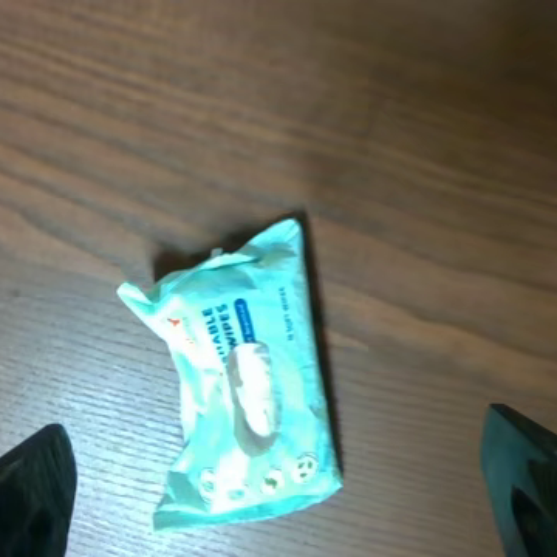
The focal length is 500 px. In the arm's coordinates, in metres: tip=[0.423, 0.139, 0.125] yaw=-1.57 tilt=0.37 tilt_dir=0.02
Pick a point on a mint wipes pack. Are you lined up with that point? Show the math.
Mint wipes pack: pixel (226, 310)
Where the gripper would land: (267, 352)
Error right in the picture ~ -0.016 m
Error up in the picture ~ 0.016 m
Picture right, in the arm's axes = (cos(yaw), sin(yaw)) = (cos(-1.57), sin(-1.57)) = (0.001, -1.000)
Picture up, in the arm's axes = (-sin(yaw), cos(yaw)) = (1.000, 0.001)
Move = error right * picture right + error up * picture up = -0.016 * (0.001, -1.000) + 0.016 * (1.000, 0.001) = (0.016, 0.016) m
Goal = tip + move = (0.423, 0.139) + (0.016, 0.016) = (0.439, 0.155) m
Length of the move = sqrt(0.016**2 + 0.016**2) = 0.023 m
Lined up (within 0.02 m)? 0.023 >= 0.02, so no
